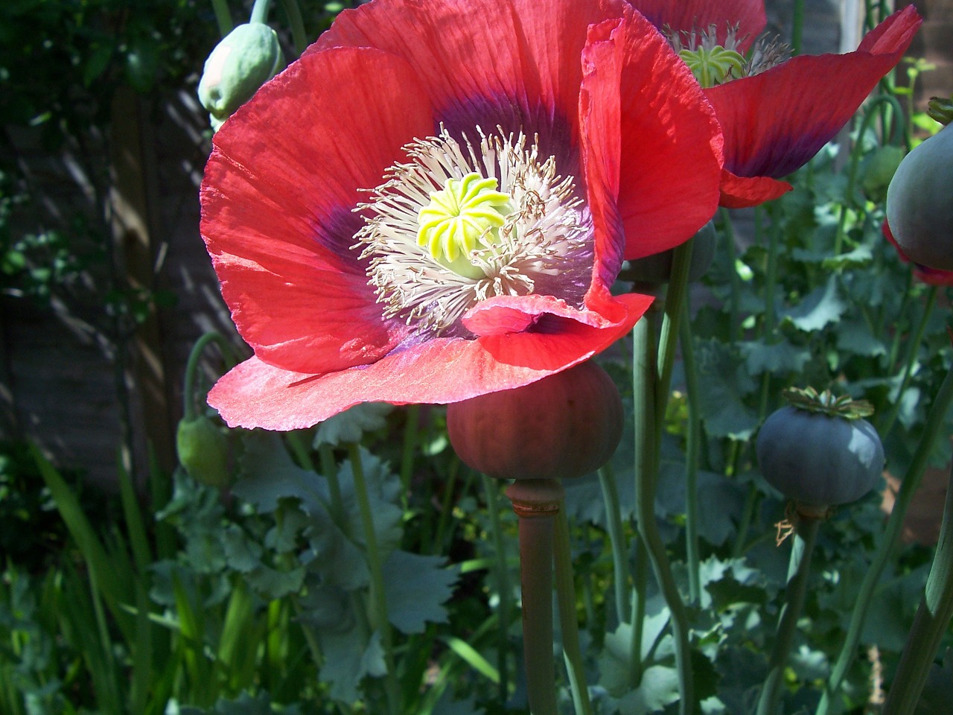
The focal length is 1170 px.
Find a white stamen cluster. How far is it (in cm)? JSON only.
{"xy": [505, 256], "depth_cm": 24.5}
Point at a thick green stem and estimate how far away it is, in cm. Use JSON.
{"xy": [691, 459], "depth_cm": 35.1}
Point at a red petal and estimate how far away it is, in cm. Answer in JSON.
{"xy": [418, 371], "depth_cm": 20.9}
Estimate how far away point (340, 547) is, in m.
0.42
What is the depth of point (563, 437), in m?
0.21
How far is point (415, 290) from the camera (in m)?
0.25
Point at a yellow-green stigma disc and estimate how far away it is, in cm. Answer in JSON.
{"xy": [463, 221], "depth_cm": 24.0}
